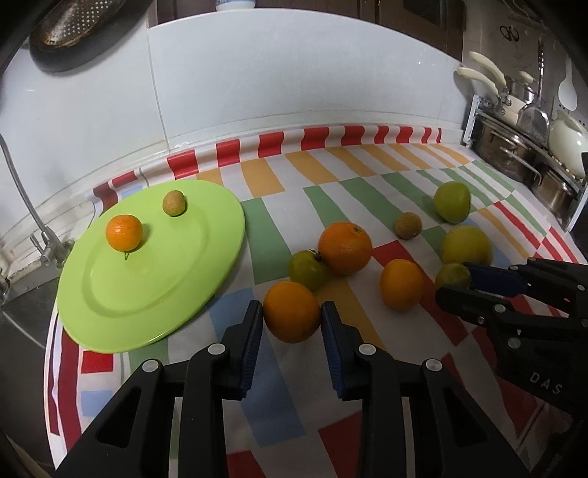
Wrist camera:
the camera and the green plate at 154,294 more than 8 inches apart? Yes or no? No.
which one is more distant the orange at 291,311 or the small brown fruit at 174,202 Probably the small brown fruit.
Please report how much more distance separates the camera from the surface at 326,145 than from the surface at 101,218. 5.4 inches.
Need depth of the surface at 222,206 from the camera. 8.4 inches, roughly.
checking depth order, the surface at 107,169 or the surface at 416,257 nearer the camera? The surface at 416,257 is closest.
what depth is the surface at 336,429 at Around 3.8 inches.
